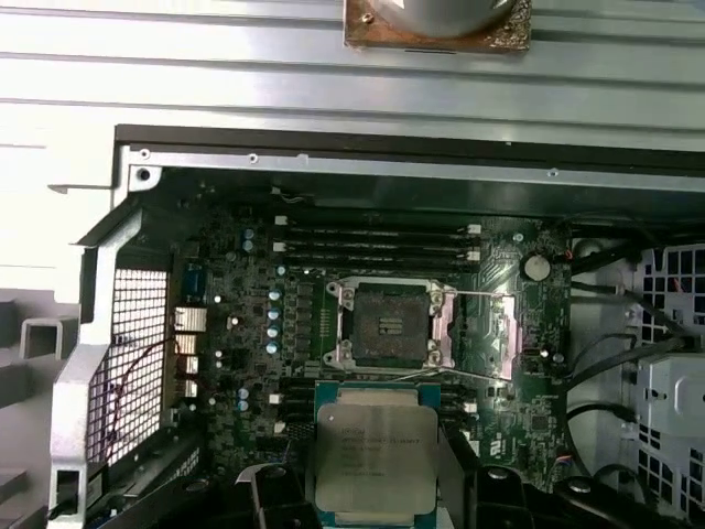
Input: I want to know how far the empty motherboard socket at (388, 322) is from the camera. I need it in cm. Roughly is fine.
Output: Approximately 34 centimeters.
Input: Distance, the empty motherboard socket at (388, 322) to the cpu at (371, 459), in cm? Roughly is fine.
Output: Approximately 20 centimeters.
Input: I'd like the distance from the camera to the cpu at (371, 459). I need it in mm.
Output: Approximately 152 millimeters.
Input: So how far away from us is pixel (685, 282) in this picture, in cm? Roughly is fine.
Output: Approximately 31 centimeters.
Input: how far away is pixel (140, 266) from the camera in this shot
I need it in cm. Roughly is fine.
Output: Approximately 27 centimeters.
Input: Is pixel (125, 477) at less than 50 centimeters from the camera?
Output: Yes.
